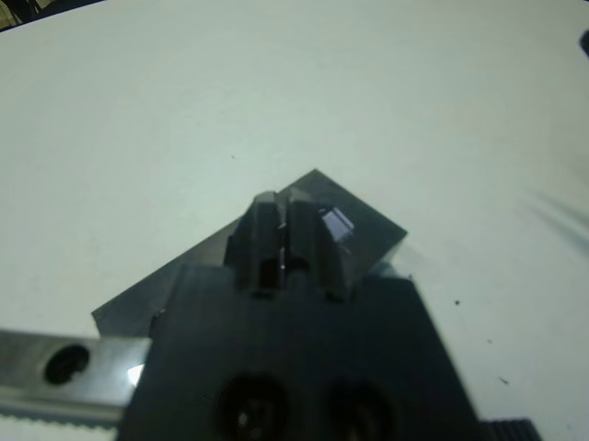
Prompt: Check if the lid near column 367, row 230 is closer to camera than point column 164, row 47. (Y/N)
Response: Y

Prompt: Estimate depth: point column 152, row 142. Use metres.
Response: 0.141 meters

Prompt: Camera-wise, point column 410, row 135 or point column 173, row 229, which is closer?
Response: Point column 173, row 229

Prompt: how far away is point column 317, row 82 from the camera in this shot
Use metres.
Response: 0.169 meters

